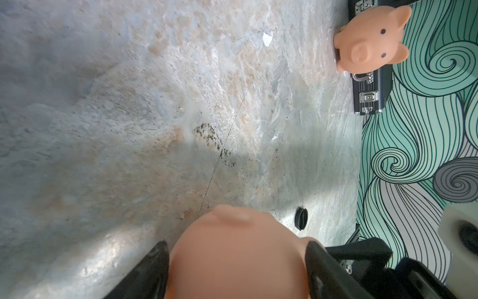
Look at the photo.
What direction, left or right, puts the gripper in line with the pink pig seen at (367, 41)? right
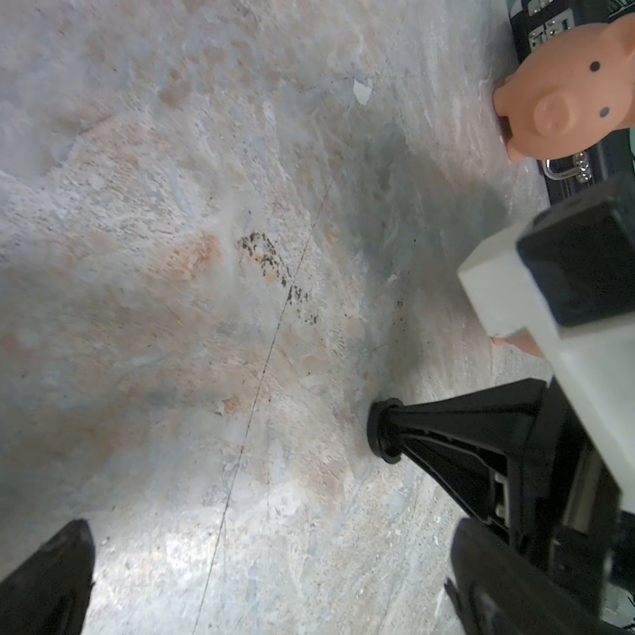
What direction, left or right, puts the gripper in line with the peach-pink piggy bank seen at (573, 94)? right
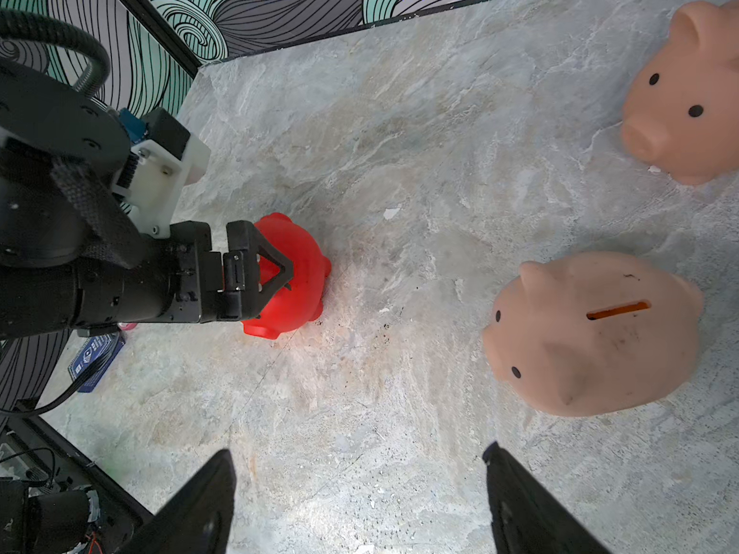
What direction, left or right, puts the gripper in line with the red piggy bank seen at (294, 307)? left
